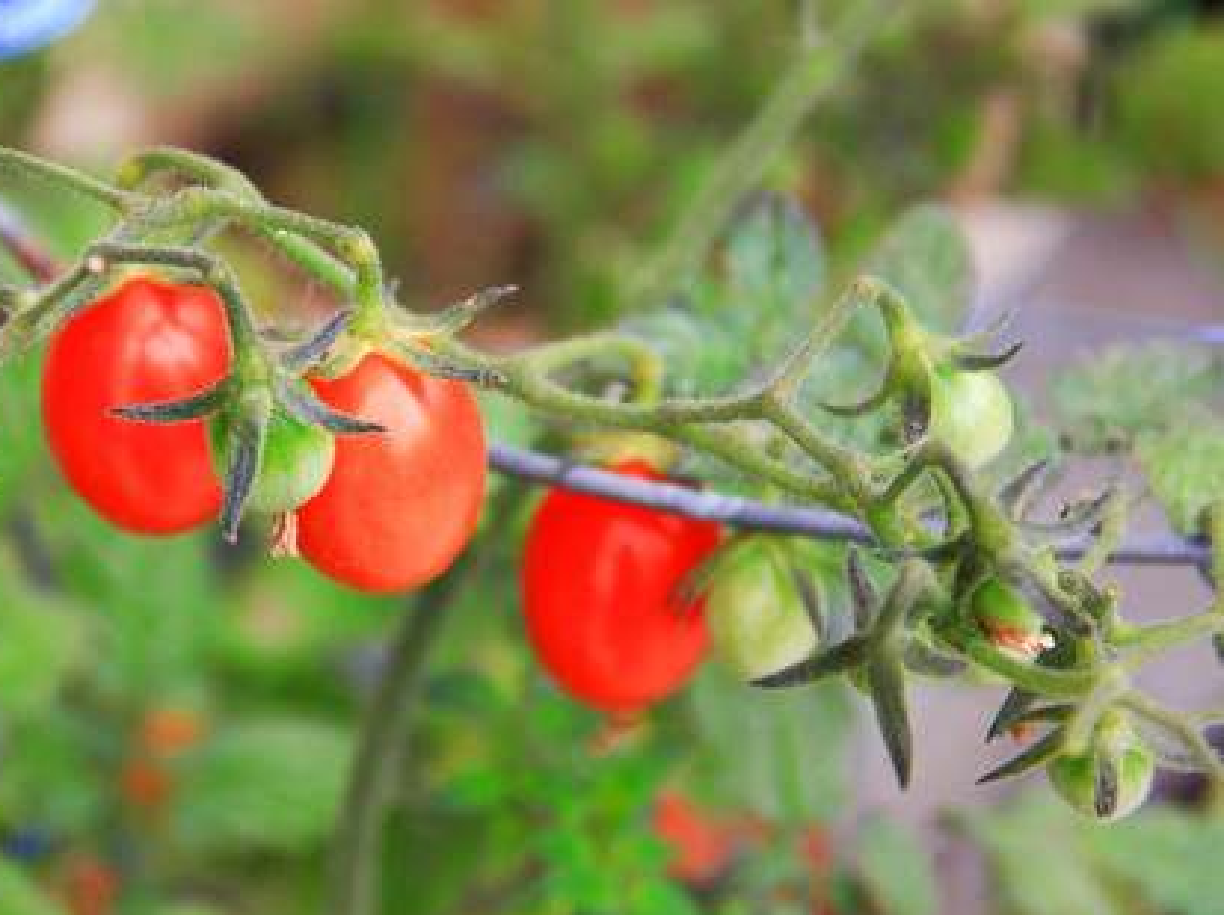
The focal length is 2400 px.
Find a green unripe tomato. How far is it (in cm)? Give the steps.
Location: (760, 614)
Opposite edges: (748, 543), (766, 676)
Size in the image = sqrt((766 - 748)**2 + (676 - 543)**2) = 134 px
True size ~ 1.8 cm
Distance = focal length * true size / size in the image = 2400 * 1.8 / 134 = 32.2 cm
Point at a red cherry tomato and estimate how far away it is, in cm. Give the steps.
Location: (131, 374)
Opposite edges: (134, 531), (140, 279)
Size in the image = sqrt((140 - 134)**2 + (531 - 279)**2) = 252 px
True size ~ 3.2 cm
Distance = focal length * true size / size in the image = 2400 * 3.2 / 252 = 30.5 cm
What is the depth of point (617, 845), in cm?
40.7
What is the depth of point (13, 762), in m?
0.446
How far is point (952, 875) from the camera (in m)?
0.562
